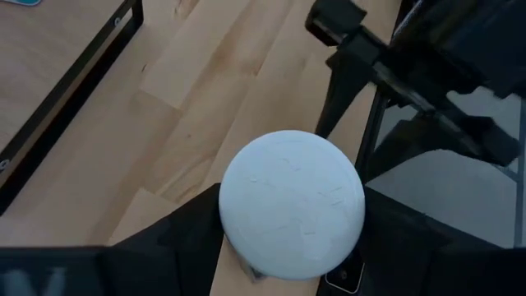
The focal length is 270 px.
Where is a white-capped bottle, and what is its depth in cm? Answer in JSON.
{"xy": [292, 201], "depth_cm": 8.6}
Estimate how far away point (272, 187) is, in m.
0.09
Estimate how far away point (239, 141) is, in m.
0.27
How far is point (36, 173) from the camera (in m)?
0.20
